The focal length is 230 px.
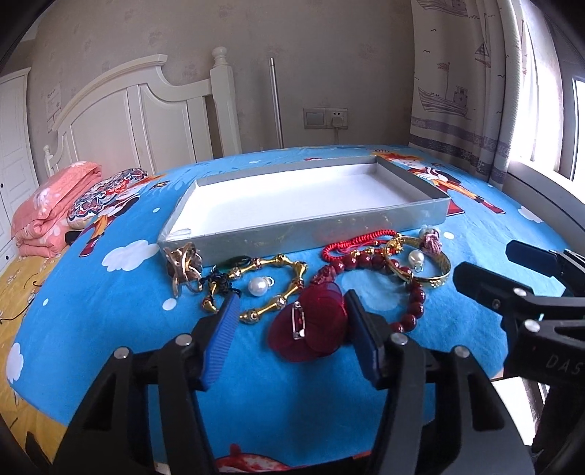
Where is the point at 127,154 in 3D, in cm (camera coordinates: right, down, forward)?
(-81.5, -43.0, 83.8)

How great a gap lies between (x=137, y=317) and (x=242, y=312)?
93 millimetres

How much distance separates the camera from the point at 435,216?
0.21 meters

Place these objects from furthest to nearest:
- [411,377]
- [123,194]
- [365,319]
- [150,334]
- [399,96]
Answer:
[399,96] → [123,194] → [150,334] → [365,319] → [411,377]

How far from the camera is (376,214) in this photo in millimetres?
188

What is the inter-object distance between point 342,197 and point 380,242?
101 mm

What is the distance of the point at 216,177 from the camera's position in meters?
0.31

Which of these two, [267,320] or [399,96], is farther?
[399,96]

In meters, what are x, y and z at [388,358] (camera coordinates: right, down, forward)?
(0.034, 0.042, 0.067)

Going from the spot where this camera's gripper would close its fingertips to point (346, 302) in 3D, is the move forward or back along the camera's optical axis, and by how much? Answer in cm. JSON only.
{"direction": "back", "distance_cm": 2.0}

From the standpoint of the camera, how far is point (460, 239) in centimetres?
19.1

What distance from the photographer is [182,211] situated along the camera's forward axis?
0.786ft

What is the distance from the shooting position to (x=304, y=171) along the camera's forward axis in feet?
1.08

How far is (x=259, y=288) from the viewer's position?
0.15m

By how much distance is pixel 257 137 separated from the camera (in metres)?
0.86

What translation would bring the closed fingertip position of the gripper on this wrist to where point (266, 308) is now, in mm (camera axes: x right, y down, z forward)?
(-16, 9, 11)

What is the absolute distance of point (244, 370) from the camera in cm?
11.0

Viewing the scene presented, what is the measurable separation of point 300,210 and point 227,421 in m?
0.22

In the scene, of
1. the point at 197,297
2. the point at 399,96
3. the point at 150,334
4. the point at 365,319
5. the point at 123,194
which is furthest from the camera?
the point at 399,96

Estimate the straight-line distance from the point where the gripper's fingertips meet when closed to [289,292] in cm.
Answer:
2.3

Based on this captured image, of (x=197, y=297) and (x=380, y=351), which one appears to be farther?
(x=197, y=297)

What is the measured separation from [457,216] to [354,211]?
164mm

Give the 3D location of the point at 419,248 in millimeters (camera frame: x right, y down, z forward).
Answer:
(111, 6, 173)

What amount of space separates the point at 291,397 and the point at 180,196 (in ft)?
1.16

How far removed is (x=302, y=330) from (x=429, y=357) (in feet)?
0.21

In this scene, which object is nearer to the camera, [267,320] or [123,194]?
[267,320]

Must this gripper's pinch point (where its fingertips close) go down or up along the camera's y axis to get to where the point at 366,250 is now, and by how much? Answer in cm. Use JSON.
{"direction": "up", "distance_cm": 2.7}
